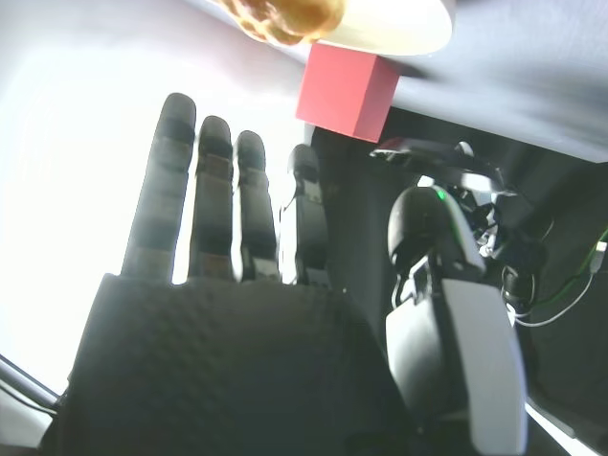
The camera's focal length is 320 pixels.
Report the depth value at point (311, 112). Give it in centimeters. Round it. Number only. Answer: 53
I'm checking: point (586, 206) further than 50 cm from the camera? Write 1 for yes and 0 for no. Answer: 1
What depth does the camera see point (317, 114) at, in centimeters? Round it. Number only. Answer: 52
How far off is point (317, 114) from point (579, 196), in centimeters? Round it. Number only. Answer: 82
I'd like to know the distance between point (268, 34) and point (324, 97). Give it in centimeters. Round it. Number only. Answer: 32
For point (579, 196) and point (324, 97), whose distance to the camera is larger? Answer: point (579, 196)
